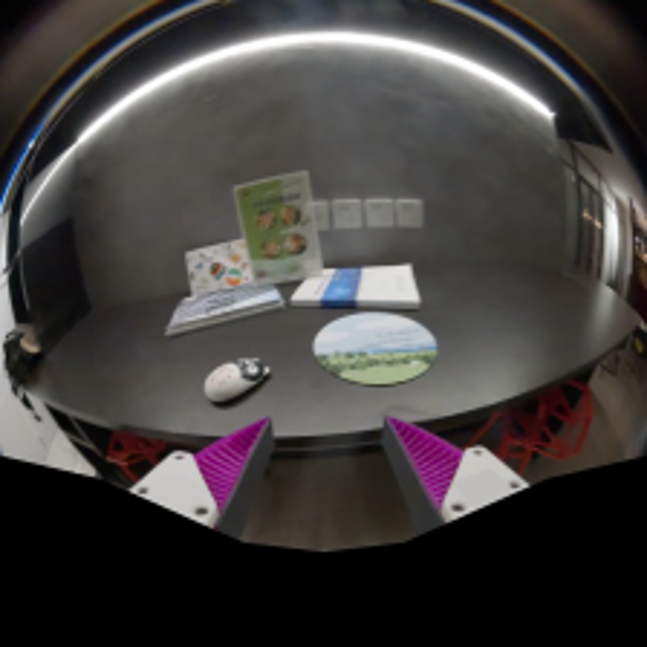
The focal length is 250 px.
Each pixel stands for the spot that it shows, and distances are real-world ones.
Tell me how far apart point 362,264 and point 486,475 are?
30.70 inches

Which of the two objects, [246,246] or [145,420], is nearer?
[145,420]

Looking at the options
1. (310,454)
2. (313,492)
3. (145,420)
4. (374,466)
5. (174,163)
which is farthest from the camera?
(310,454)

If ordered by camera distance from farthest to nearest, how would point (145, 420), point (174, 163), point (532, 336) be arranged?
point (174, 163)
point (532, 336)
point (145, 420)

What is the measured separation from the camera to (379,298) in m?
0.560

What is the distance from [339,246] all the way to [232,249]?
13.37 inches

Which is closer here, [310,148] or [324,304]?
[324,304]

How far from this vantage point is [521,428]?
0.471 metres

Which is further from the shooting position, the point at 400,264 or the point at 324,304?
the point at 400,264

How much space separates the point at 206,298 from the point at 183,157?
496 mm

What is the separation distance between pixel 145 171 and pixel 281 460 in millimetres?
1456

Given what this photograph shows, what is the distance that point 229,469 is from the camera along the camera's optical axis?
0.096 m

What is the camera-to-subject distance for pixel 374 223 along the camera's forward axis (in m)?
0.742

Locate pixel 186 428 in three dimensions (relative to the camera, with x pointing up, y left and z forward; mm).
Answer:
(-145, 188, 285)

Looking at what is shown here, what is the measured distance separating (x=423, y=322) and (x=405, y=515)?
36.87 inches

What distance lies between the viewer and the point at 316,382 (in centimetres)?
36.3

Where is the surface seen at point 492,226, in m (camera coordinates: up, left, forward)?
(0.363, -0.637, 0.744)

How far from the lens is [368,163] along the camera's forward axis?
65.2 cm

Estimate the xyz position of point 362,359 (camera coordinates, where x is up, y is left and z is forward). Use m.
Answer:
(-0.059, -0.062, 0.399)

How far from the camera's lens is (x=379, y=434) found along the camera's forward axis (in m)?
0.281

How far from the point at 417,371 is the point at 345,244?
52.9 cm

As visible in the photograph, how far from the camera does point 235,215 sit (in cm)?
71.0

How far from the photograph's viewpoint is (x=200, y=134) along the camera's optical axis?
56.1 cm
